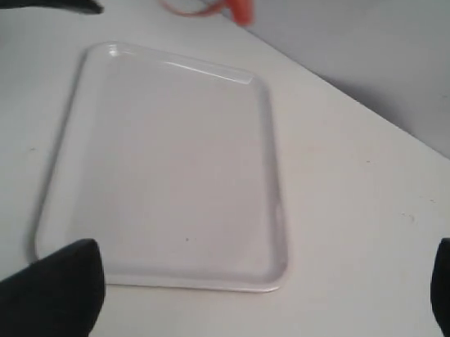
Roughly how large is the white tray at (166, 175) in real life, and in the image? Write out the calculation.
Real size ≈ 19.7 cm
Edge pixels: (60, 149), (280, 201)
Apparent size = √((280 − 60)² + (201 − 149)²) = 226 px
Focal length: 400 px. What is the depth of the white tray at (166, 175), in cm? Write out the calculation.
Distance = focal length × real size / apparent size = 400 × 19.7 / 226 = 34.9 cm
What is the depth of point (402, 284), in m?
0.380
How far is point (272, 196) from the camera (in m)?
0.385
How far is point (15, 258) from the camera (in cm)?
28.4
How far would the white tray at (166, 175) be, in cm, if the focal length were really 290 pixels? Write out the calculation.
Distance = focal length × real size / apparent size = 290 × 19.7 / 226 = 25.3 cm
